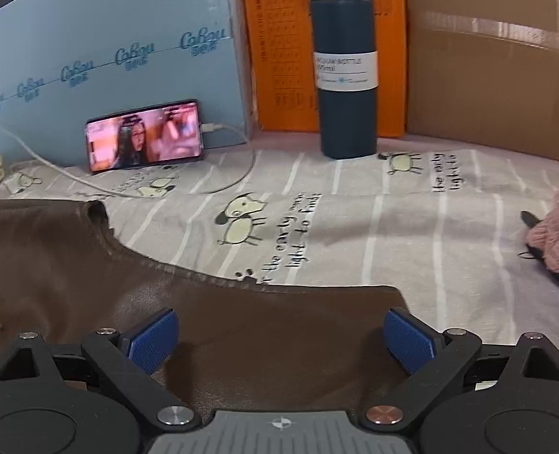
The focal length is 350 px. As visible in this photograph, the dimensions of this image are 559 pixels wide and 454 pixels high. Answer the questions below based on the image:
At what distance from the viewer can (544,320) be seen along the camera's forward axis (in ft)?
0.543

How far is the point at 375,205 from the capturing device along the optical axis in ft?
0.815

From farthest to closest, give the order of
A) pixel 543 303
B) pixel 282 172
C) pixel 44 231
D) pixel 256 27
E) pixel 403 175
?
1. pixel 256 27
2. pixel 282 172
3. pixel 403 175
4. pixel 44 231
5. pixel 543 303

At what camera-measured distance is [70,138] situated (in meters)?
0.426

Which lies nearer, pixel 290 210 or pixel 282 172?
pixel 290 210

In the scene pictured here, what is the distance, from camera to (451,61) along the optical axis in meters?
0.348

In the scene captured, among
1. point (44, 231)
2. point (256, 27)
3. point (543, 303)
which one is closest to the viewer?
point (543, 303)

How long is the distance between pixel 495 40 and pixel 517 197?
0.205 m

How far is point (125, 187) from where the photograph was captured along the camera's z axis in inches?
14.42

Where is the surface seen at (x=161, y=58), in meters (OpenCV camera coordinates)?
(-0.142, -0.202, 0.376)

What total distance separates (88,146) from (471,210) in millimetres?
447

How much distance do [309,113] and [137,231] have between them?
27.1 centimetres

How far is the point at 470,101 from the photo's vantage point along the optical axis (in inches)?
14.34

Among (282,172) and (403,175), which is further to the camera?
(282,172)

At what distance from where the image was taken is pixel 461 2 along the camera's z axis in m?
0.301

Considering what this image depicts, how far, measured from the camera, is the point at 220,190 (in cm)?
34.2

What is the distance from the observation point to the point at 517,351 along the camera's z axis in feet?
0.234

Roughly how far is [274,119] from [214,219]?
0.241 meters

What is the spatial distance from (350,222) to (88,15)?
1.298 feet

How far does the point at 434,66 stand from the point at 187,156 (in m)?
0.317

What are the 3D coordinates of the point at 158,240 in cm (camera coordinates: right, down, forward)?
(-9.4, 1.0, 26.6)

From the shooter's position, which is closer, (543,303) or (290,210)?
(543,303)

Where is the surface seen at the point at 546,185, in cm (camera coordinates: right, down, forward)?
(27.2, -4.2, 28.5)
